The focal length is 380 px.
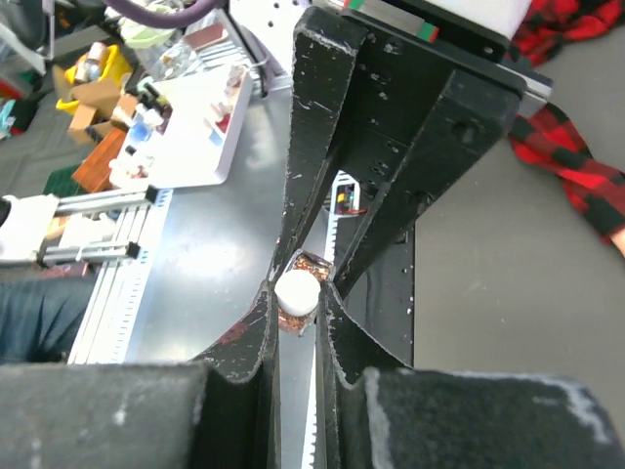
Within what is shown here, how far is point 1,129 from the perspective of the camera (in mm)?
2999

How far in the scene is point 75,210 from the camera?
0.834 m

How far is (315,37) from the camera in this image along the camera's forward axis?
0.363 ft

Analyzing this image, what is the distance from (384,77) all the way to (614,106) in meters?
0.549

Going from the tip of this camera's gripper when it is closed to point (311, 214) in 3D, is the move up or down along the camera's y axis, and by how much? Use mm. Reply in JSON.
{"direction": "up", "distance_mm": 30}

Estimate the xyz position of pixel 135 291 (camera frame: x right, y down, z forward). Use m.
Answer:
(-0.319, 0.097, 0.685)

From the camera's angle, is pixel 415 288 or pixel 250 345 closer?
pixel 250 345

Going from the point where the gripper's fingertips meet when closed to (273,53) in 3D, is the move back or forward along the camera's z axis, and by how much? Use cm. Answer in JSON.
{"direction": "forward", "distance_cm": 28.8}

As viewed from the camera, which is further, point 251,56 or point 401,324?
point 251,56

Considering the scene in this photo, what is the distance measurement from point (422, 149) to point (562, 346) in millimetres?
403

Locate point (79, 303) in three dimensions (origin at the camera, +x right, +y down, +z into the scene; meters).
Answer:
(-0.482, 0.136, 0.784)

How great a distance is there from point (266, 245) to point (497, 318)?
1.145 feet

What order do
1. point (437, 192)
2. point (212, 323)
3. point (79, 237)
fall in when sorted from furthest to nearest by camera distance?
point (79, 237)
point (212, 323)
point (437, 192)

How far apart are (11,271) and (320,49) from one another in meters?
1.016

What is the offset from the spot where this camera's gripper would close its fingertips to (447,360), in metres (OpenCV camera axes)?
(0.164, 0.125, 0.303)

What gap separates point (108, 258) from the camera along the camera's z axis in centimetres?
72.6

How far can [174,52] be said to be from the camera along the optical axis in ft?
2.985

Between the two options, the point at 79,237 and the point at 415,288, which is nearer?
the point at 415,288

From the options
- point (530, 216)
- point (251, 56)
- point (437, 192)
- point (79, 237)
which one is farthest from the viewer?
point (79, 237)

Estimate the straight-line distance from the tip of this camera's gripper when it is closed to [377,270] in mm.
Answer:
392

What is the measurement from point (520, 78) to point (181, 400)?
0.120 meters

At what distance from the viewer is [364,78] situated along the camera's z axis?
0.433ft

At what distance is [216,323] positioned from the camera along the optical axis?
0.592m

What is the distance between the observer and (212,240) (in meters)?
0.667

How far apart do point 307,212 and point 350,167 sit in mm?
47

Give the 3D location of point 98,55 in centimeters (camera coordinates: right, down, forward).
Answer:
(-139.0, -118.3, 245.3)

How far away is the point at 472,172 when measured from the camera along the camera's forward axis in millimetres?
540
